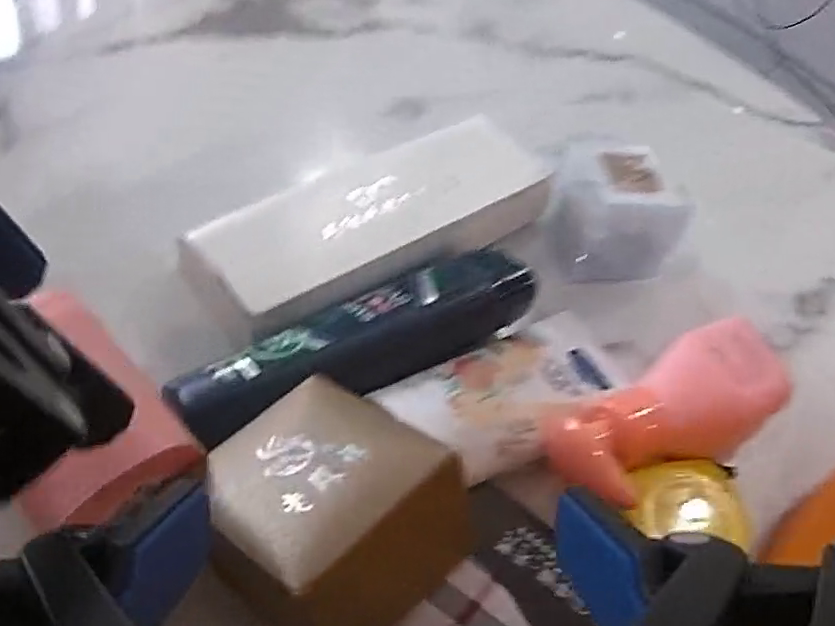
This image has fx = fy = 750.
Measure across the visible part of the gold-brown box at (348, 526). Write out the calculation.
Actual size ≈ 7.1 cm
Edge pixels: (245, 428), (424, 598)
Apparent size = √((424 − 245)² + (598 − 428)²) = 247 px
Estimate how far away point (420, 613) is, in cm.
20.8
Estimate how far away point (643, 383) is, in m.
0.263
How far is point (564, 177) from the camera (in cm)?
33.0
